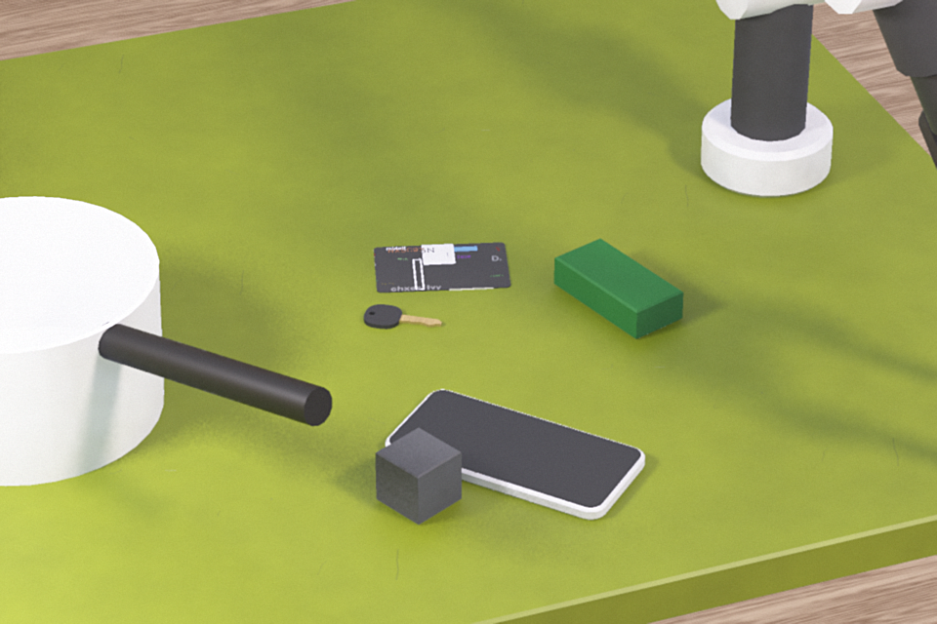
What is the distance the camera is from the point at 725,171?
201.2 centimetres

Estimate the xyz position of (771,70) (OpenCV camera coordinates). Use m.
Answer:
(0.200, -0.159, 1.977)

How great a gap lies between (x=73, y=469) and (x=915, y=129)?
2.20 metres

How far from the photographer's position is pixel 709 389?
1.83 meters

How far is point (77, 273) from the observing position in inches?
73.07

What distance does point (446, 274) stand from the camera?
193.5cm

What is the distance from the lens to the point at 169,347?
168.2 cm

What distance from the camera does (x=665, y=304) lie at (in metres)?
1.87

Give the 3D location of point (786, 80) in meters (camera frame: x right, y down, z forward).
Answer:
(0.210, -0.153, 1.983)

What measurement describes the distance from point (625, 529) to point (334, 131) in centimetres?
49.0

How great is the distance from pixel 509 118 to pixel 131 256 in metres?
0.38

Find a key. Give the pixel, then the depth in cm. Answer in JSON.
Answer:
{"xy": [393, 318], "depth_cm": 188.9}

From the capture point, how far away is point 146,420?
1.78 meters

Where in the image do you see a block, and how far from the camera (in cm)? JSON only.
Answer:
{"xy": [618, 288], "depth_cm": 188.2}

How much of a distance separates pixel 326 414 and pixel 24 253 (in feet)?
1.04

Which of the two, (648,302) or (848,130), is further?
(848,130)

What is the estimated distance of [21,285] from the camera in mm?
1865

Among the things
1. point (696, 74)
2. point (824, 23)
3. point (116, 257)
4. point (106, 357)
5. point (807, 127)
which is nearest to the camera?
point (106, 357)

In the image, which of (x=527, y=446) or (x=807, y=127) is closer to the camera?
(x=527, y=446)
